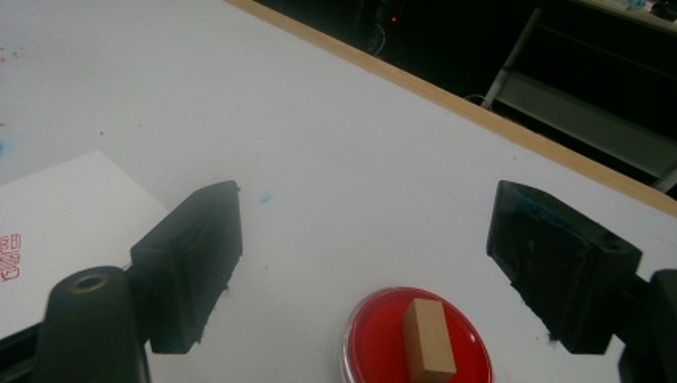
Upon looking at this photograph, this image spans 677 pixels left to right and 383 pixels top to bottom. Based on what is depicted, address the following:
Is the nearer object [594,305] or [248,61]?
[594,305]

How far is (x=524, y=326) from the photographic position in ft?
0.728

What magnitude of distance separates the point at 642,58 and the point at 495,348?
1583 mm

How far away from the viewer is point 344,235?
0.247 metres

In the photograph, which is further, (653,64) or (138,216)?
(653,64)

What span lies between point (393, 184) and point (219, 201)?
22.9 centimetres

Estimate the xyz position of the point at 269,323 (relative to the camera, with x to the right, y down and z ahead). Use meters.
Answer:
(-0.038, 0.073, 0.190)

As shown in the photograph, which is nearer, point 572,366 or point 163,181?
point 572,366

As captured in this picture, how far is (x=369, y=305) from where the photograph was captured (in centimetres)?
19.2

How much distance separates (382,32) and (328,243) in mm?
1843

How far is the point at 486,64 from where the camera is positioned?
1.599 meters

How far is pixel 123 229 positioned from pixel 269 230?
8.9 cm

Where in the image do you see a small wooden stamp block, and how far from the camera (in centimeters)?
[430,335], 16.1 centimeters

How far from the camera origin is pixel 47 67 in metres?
0.325

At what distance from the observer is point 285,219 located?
0.247 metres

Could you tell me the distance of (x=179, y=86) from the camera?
0.345 metres

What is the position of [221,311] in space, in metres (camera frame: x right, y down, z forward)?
(-0.064, 0.066, 0.190)

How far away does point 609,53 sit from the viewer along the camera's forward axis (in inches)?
51.67
